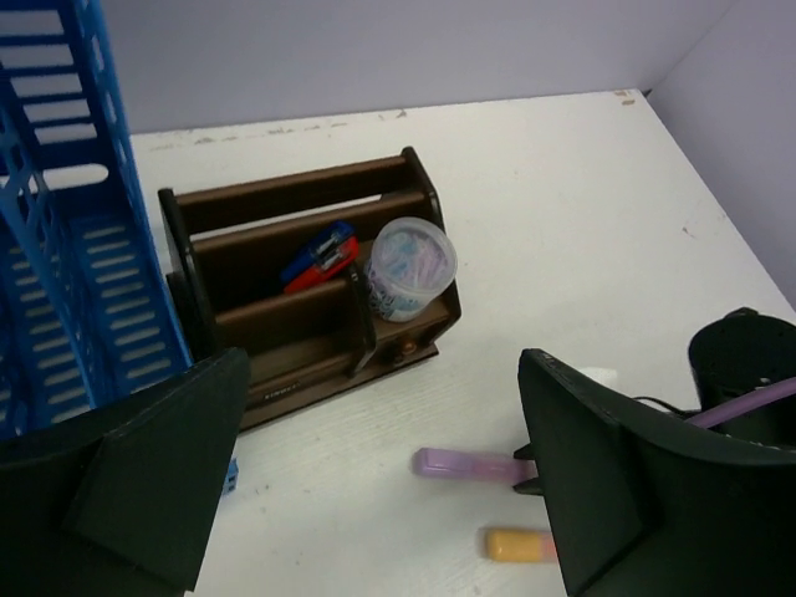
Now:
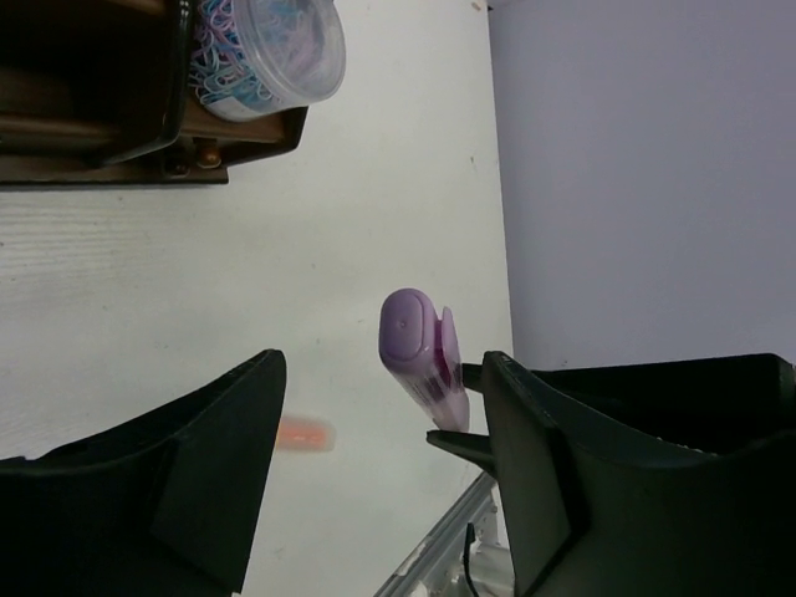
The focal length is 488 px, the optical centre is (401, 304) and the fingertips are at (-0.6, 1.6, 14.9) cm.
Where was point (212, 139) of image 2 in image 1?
[405, 334]
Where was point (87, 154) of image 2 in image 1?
[346, 371]
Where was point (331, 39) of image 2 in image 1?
[443, 244]
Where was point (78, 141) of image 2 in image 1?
[339, 366]
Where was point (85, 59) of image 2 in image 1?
[329, 320]
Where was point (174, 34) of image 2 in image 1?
[354, 293]
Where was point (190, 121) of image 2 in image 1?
[383, 332]
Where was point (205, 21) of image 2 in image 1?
[367, 277]
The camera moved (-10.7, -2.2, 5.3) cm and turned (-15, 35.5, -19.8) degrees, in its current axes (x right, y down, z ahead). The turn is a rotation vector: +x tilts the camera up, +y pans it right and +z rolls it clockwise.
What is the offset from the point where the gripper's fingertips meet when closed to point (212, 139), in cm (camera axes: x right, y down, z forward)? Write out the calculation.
Same point in image 1: (405, 334)
Lens distortion: small
Corrected for the turn = (405, 334) rotated by (15, -35.5, 19.8) degrees = (73, 132)
Parallax in x = 73 - 212 = -139 px
Pixels from centre = 73 - 401 = -328 px
Depth = (focal length * move right - pixels from centre * move ahead) / parallax = (488 * (-10.7) - (-328) * 5.3) / (-139) = (-5221.6 - (-1738.4)) / (-139) = -3483.2 / (-139) = 25.1 cm
Right of the camera = (x - centre x) * depth / focal length = (212 - 401) * 25.1 / 488 = -9.7 cm
Down from the camera = (y - centre y) * depth / focal length = (139 - 304) * 25.1 / 488 = -8.5 cm
Offset = (right, down, depth) - fingertips = (-9.7, -8.5, 25.1) - (-0.6, 1.6, 14.9) = (-9.1, -10.1, 10.2) cm
Between the fingers? no
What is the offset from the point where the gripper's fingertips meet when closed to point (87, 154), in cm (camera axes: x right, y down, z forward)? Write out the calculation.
Same point in image 1: (346, 371)
Lens distortion: small
Corrected for the turn = (346, 371) rotated by (15, -35.5, 19.8) degrees = (-36, 144)
Parallax in x = -36 - 87 = -123 px
Pixels from centre = -36 - 401 = -437 px
Depth = (focal length * move right - pixels from centre * move ahead) / parallax = (488 * (-10.7) - (-437) * 5.3) / (-123) = (-5221.6 - (-2316.1)) / (-123) = -2905.5 / (-123) = 23.6 cm
Right of the camera ~ -15.4 cm
Down from the camera ~ -7.4 cm
Offset = (right, down, depth) - fingertips = (-15.4, -7.4, 23.6) - (-0.6, 1.6, 14.9) = (-14.8, -9.0, 8.7) cm
Between the fingers? no
